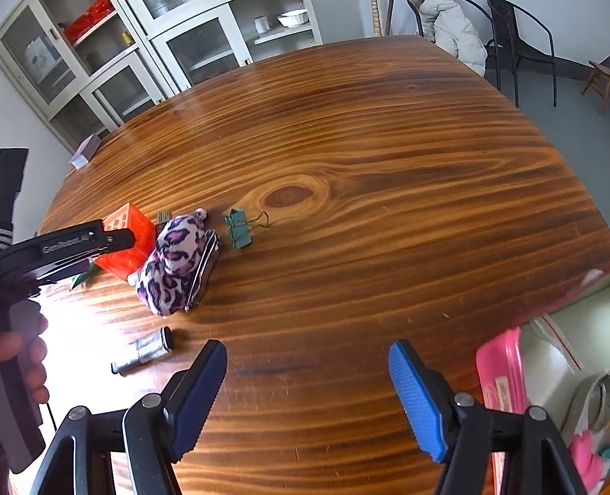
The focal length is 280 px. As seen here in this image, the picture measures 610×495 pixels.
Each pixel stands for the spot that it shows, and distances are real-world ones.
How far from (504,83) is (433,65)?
1.944 metres

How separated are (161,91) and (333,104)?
4.574 ft

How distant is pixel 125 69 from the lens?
3.514ft

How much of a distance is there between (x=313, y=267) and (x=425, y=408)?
15.3 centimetres

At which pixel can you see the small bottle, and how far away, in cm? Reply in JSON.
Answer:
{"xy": [145, 351], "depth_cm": 20.1}

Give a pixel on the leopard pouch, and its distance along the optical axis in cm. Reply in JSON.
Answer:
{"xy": [177, 265], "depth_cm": 19.7}

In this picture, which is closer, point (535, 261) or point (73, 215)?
point (535, 261)

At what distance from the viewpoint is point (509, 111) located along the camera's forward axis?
10.60 inches

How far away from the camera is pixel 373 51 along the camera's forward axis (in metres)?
0.422

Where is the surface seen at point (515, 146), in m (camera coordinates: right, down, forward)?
(0.236, -0.120, 0.235)

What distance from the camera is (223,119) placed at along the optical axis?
385 mm

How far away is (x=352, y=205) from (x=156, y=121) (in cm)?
48.7

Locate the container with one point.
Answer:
(604, 324)

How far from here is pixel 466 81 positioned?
12.58 inches

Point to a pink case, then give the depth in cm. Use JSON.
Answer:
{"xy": [502, 374], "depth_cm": 11.0}

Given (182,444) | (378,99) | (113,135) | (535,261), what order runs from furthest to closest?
(113,135)
(378,99)
(535,261)
(182,444)

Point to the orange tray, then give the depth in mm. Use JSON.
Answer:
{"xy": [144, 233], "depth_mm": 251}

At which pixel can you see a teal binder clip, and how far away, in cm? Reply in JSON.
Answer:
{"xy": [238, 229], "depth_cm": 23.0}

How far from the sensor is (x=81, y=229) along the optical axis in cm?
14.3

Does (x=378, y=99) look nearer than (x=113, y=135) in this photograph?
Yes

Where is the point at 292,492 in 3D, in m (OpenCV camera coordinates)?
(-0.009, 0.160, 0.131)

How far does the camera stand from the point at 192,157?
1.146 ft

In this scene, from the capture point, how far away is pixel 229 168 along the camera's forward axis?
1.017 ft
